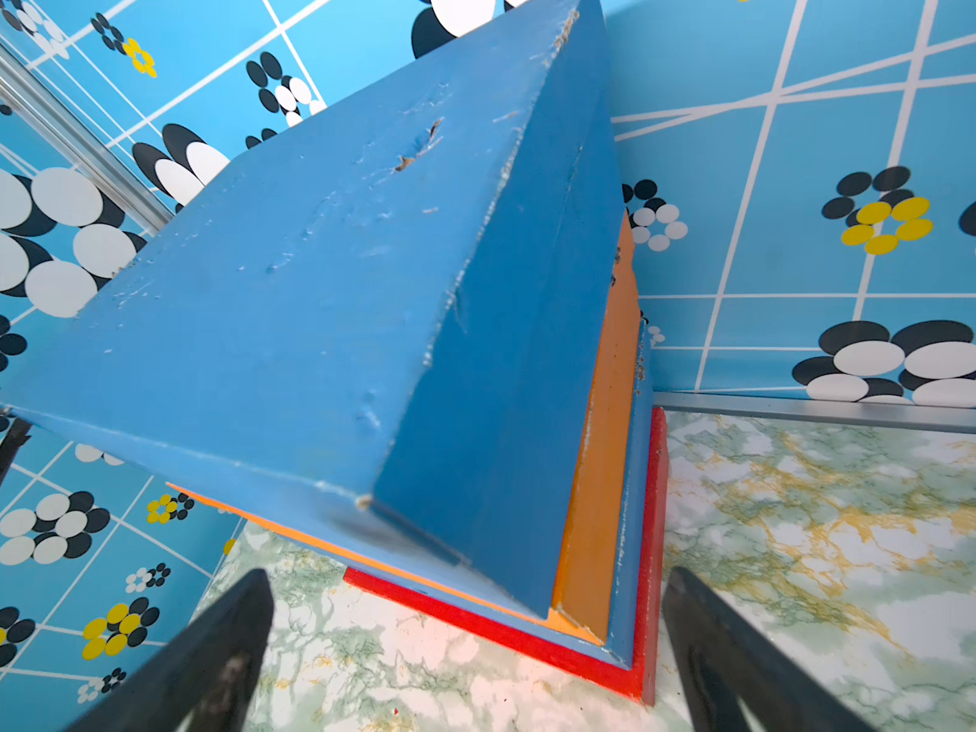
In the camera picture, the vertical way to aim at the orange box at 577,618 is down.
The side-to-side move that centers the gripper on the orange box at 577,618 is 5.8 cm right.
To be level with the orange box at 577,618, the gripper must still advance 6.3 cm.
